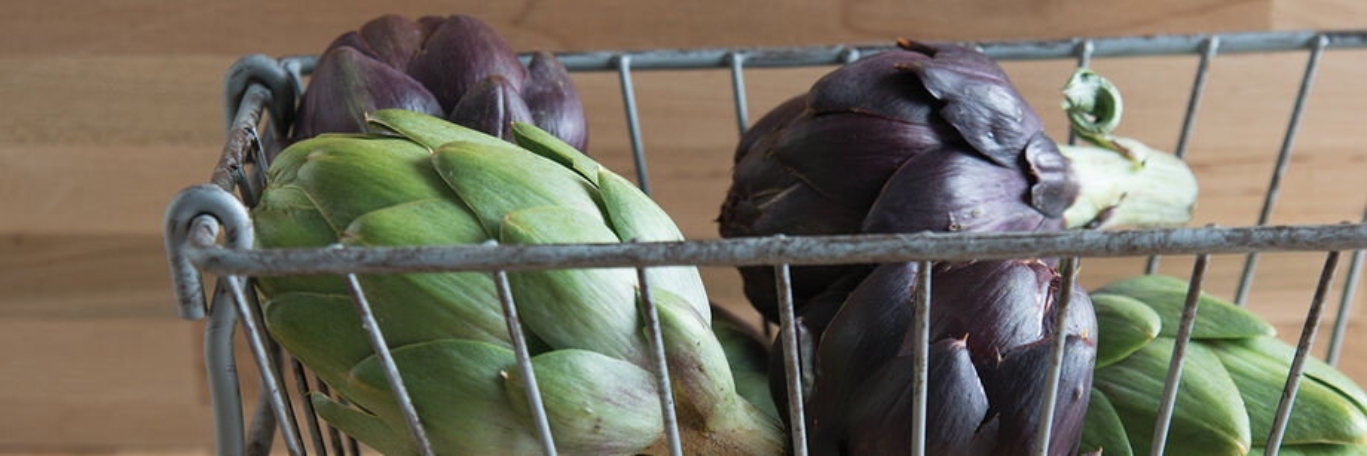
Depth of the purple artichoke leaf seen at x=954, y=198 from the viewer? Roughly 44.6 centimeters
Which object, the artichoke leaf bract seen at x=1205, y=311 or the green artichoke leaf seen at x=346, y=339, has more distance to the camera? The artichoke leaf bract
